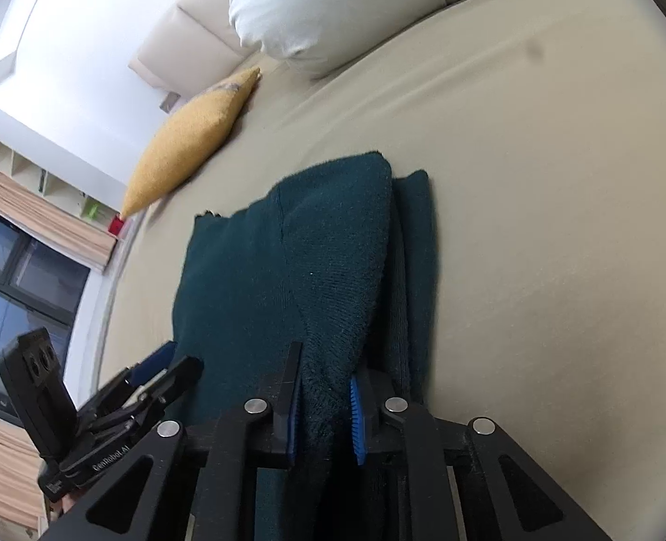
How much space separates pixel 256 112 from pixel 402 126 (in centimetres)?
38.2

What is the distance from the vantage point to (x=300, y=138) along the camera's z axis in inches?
10.17

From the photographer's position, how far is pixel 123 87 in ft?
4.18

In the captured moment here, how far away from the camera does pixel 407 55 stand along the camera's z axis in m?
0.21

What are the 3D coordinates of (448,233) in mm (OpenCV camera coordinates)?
(51, -16, 120)

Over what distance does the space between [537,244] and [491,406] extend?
2.46 inches

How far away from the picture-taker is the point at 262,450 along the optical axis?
59 millimetres

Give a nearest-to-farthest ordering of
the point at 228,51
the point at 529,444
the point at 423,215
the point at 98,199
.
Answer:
the point at 529,444 < the point at 423,215 < the point at 228,51 < the point at 98,199

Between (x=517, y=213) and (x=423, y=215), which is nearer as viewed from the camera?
(x=517, y=213)

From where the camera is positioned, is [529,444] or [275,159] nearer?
[529,444]

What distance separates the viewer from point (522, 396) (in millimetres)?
74

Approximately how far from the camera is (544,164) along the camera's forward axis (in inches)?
3.87

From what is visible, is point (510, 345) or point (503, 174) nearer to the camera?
point (510, 345)

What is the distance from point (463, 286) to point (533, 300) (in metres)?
0.03

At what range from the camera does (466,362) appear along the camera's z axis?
9.2 centimetres

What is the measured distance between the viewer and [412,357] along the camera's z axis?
0.347 ft

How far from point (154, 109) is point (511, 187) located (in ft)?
7.20

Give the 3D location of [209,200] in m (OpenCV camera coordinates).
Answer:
(-0.170, -0.097, 0.363)

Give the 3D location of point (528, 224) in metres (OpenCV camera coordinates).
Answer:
(0.079, -0.019, 0.096)

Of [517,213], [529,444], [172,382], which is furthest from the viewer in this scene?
[172,382]

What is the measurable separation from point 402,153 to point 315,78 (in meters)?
0.27

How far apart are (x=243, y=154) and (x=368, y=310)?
1.106 feet

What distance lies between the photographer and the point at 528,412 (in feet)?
0.23
